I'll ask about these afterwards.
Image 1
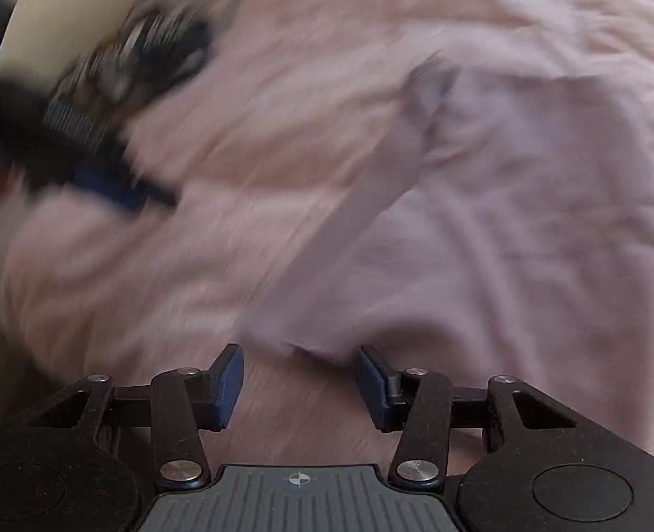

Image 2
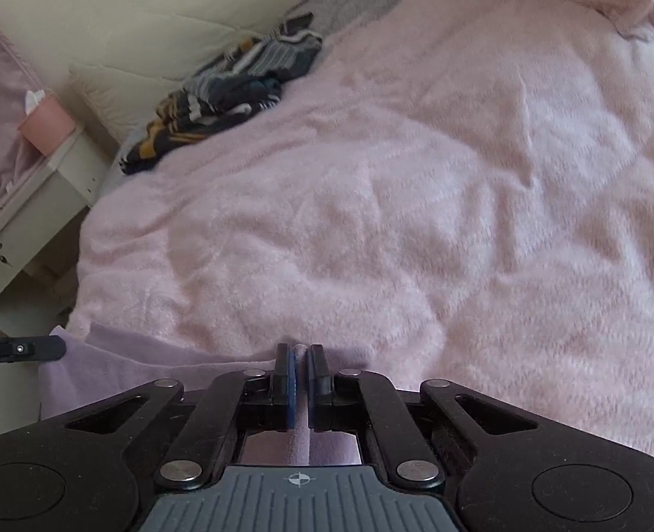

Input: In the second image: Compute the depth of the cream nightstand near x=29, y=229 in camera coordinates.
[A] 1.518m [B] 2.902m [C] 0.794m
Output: C
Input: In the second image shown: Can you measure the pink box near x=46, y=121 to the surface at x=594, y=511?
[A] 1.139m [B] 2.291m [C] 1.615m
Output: A
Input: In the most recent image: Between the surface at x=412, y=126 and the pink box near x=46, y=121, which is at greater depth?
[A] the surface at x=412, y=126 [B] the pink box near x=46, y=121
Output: B
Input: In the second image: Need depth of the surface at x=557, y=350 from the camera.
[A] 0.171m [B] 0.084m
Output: A
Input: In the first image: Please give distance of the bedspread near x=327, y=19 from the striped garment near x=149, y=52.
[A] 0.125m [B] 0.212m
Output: B
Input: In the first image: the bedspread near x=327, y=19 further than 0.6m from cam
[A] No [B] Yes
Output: A
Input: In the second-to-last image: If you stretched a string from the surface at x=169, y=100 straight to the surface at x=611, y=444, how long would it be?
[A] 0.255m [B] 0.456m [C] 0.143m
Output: B
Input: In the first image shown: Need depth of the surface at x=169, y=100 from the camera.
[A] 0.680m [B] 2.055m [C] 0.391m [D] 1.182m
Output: C
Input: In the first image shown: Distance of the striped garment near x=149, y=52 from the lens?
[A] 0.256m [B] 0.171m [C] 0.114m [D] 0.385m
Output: D
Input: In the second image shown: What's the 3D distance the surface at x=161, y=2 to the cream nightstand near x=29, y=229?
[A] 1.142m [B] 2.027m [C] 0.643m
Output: C
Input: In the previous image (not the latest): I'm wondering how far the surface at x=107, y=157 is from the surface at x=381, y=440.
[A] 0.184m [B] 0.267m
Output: A
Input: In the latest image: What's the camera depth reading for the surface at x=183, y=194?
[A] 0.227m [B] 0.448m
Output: B
